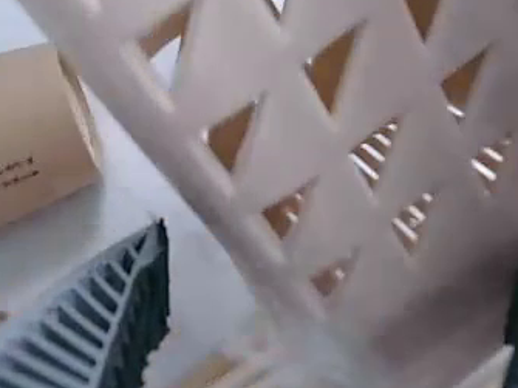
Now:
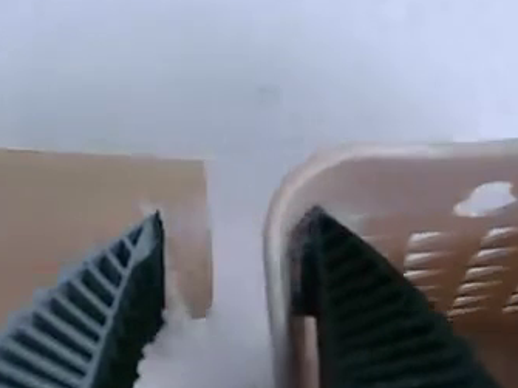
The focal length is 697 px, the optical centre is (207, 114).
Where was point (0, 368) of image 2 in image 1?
on the gripper
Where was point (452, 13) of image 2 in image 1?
out of view
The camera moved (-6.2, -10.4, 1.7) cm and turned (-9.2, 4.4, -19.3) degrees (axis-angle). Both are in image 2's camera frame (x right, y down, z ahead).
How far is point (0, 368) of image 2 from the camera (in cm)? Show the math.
Match in image 1: it moves with the camera, so can't triangulate
Depth by eye ≈ 9.1 cm
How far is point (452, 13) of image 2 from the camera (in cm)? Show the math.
Match in image 1: out of view, so can't triangulate
Depth by eye ≈ 26.5 cm
